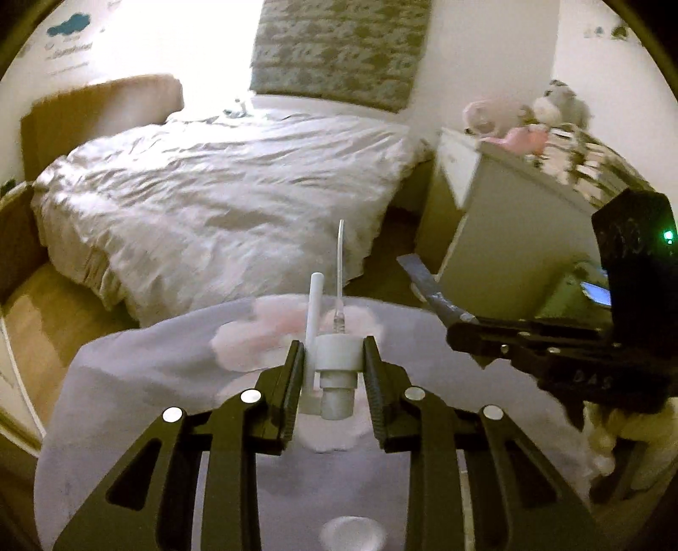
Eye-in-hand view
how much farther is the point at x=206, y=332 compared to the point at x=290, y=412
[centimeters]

15

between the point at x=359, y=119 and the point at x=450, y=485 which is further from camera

point at x=359, y=119

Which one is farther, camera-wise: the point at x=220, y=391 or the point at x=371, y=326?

point at x=371, y=326

